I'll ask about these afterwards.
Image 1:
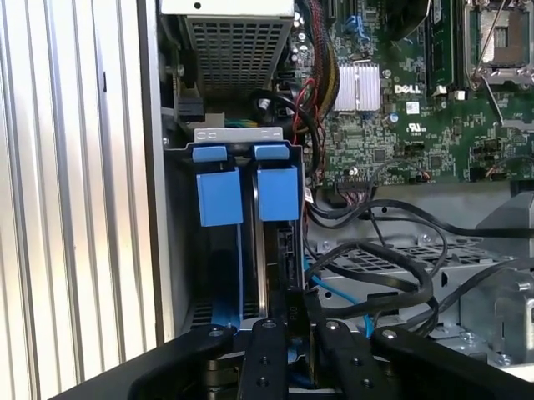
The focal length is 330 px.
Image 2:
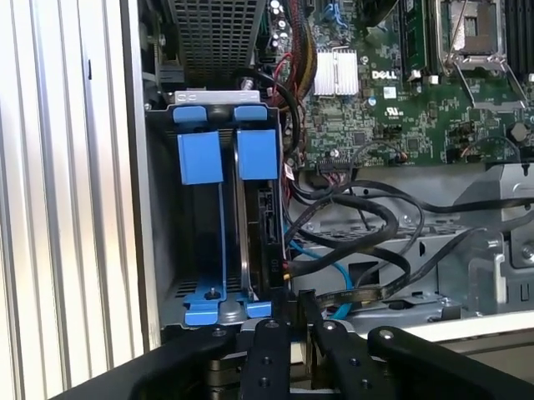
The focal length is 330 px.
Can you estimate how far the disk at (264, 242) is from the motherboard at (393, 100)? 237 mm
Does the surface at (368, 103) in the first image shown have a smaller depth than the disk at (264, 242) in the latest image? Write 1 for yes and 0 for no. 0
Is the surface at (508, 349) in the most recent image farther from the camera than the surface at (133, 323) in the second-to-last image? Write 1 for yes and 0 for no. 0
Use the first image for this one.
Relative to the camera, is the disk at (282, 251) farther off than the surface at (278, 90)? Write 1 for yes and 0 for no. 0
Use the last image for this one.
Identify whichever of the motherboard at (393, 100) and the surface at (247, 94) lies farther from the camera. the motherboard at (393, 100)
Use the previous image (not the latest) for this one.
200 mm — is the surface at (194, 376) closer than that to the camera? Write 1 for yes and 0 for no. 1
